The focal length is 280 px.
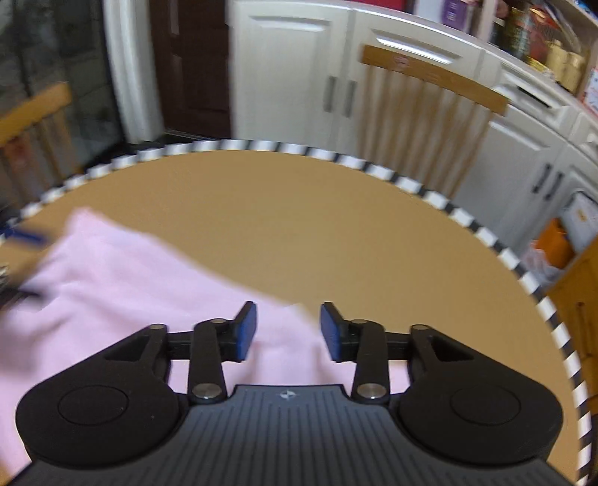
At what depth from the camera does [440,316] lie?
0.672 ft

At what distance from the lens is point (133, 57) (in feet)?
4.033

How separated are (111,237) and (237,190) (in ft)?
0.455

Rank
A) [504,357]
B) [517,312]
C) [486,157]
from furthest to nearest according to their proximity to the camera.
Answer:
[486,157] → [517,312] → [504,357]

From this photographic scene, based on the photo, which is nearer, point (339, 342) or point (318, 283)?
point (339, 342)

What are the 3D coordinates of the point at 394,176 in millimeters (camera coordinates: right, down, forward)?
(130, -92, 328)

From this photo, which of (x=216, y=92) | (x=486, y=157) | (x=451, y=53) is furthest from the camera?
(x=216, y=92)

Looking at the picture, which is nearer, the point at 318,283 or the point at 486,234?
the point at 318,283

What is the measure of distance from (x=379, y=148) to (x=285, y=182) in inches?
25.81

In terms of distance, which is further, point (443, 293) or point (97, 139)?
point (97, 139)

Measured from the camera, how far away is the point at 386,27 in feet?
2.002

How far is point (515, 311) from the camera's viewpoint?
210 mm

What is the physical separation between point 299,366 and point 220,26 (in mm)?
1709

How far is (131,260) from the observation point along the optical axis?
21.0 cm

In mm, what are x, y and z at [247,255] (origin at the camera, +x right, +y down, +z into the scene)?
(-38, 6, 232)

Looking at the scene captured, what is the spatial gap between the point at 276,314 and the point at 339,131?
35.19 inches

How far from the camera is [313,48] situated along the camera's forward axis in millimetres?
742

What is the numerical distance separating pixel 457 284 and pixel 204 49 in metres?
1.761

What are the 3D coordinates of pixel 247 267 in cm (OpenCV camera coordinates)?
(-3.6, 1.5, 22.4)

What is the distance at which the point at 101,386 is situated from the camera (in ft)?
0.161

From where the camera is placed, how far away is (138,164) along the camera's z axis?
0.313 m

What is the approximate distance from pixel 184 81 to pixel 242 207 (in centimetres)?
175.5

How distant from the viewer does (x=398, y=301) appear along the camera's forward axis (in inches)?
8.37
